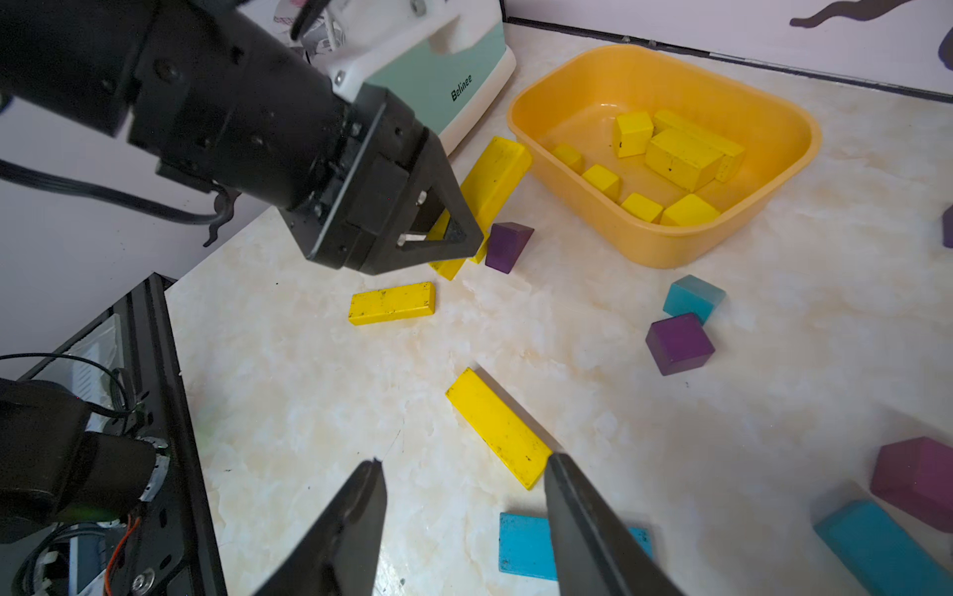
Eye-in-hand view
- How far forward, along the gripper's axis, is the yellow block at (498, 425) from the tips of the jaws?
(a) 12.0 centimetres (b) 7.4 centimetres (c) 19.4 centimetres
- a
- How far left or right of the fingertips is the yellow block at (498, 425)?
(a) right: 2.4 centimetres (b) left: 2.4 centimetres
- a
- What does the arm have to do, in the gripper's frame, to bring its fingertips to the yellow bar at (494, 177)?
(a) right: 1.7 centimetres, down: 5.2 centimetres, forward: 15.4 centimetres (b) right: 1.7 centimetres, up: 5.2 centimetres, forward: 15.4 centimetres
- b
